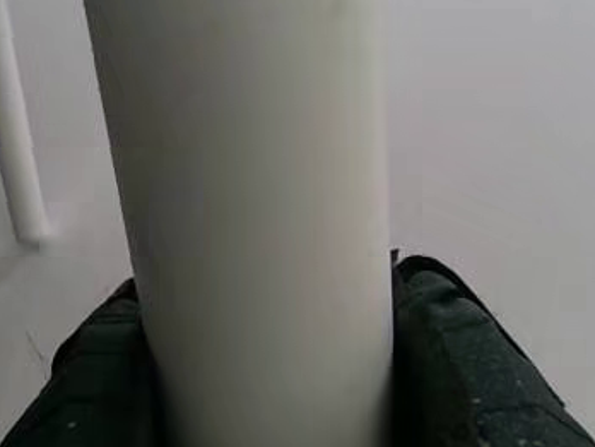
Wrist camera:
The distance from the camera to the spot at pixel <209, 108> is 0.061 metres.
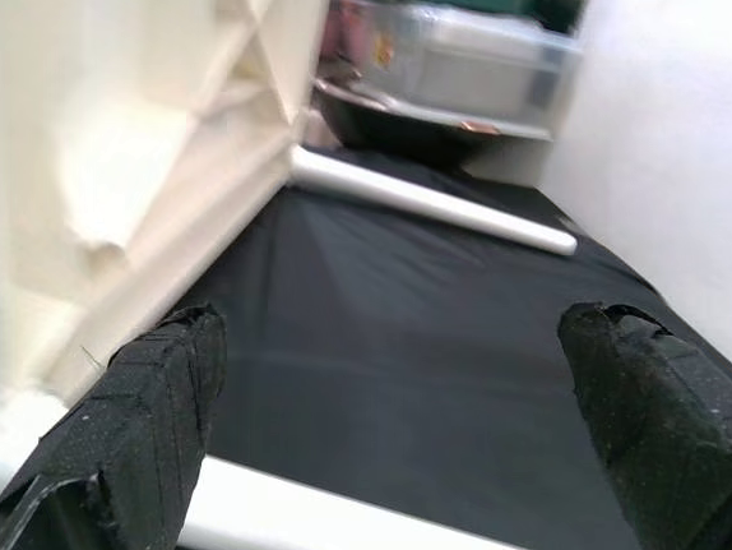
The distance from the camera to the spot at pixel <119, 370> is 0.074 metres.
